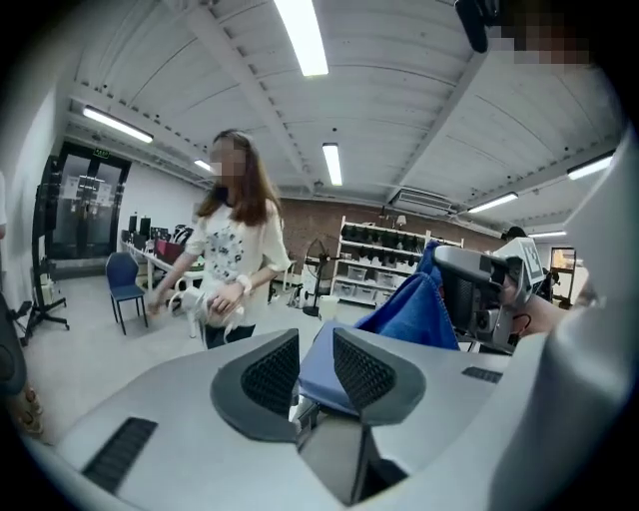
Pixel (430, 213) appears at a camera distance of 328.8cm.
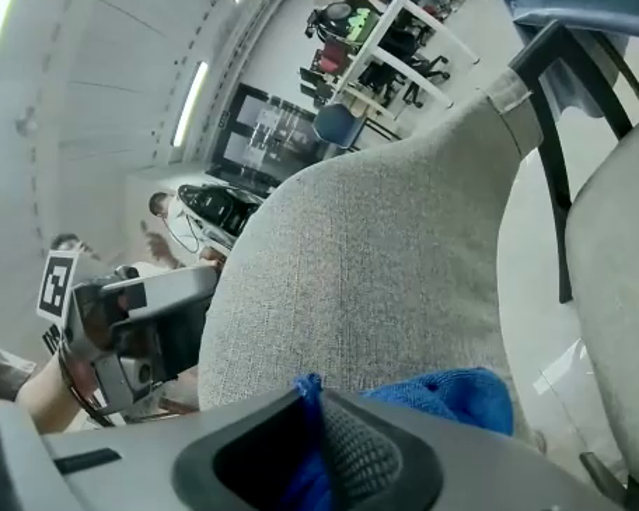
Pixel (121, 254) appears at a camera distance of 255.5cm.
